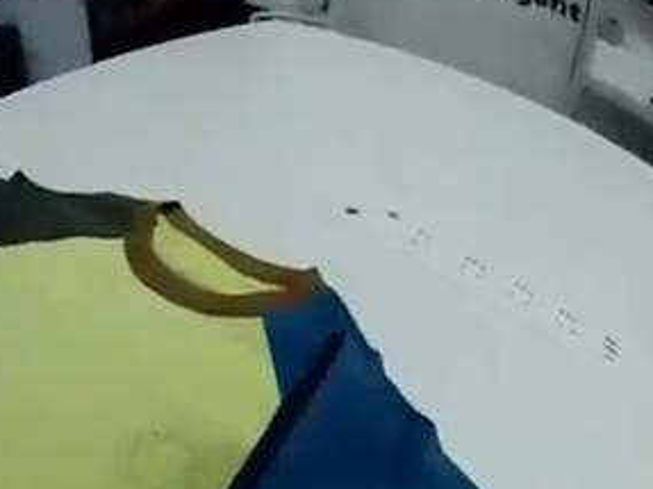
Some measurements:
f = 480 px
**Does the brown collar near column 212, row 260 appear closer to the camera than the surface at column 192, row 485 in this picture? Return a boolean.**
False

**Pick the farther one: the surface at column 37, row 51 or the surface at column 392, row 481.**
surface at column 37, row 51

**Do you think the surface at column 205, row 153 or the surface at column 280, row 76 is closer to the camera?**
surface at column 205, row 153

**Estimate how far from the lens the surface at column 226, row 139 is. Use cm. Just the number.**
44.9

**What's the spatial distance between the brown collar near column 212, row 260 and the surface at column 37, row 51 (cm)? Just the number.**
221.2

**how far away is the surface at column 556, row 267 from the camera in this shot
Use cm. Just the number.**
38.0

**Between the surface at column 192, row 485 and the surface at column 556, row 267, what's the distance (cm)? Just the number.**
33.4

